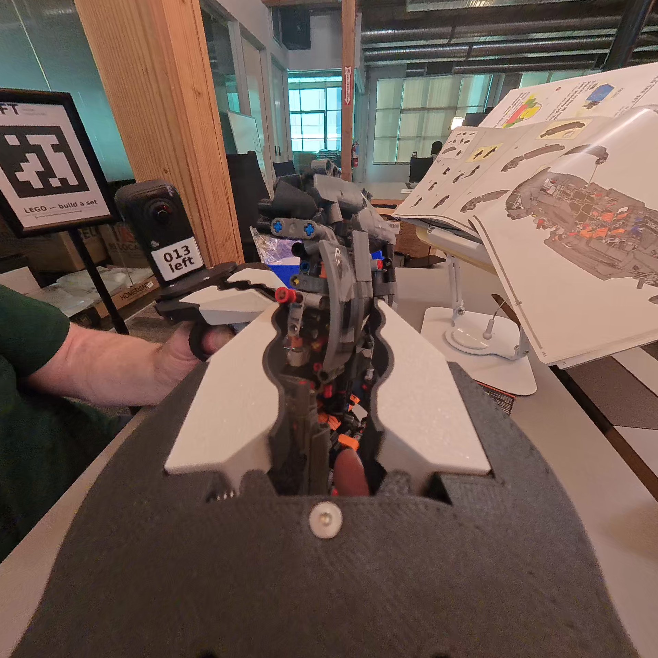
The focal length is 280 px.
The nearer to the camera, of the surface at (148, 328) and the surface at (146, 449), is the surface at (146, 449).
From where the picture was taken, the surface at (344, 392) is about 15 centimetres away.
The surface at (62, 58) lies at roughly 160 centimetres from the camera.
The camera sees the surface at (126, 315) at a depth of 215 centimetres.
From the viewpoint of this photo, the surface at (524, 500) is 6 centimetres away.
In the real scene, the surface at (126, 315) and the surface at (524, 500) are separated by 265 centimetres, point to point.
